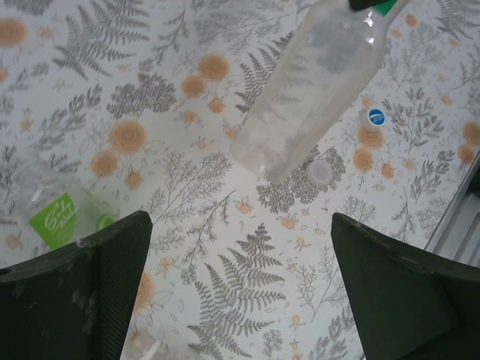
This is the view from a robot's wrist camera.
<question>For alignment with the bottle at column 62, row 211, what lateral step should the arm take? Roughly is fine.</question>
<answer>Probably 0.16 m to the left.</answer>
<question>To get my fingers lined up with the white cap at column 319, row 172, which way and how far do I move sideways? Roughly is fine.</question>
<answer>Around 0.10 m to the right.</answer>
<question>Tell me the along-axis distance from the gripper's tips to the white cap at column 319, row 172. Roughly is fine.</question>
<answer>Roughly 0.17 m.</answer>
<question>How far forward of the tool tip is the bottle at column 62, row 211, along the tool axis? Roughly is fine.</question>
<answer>Roughly 0.06 m ahead of the tips.</answer>
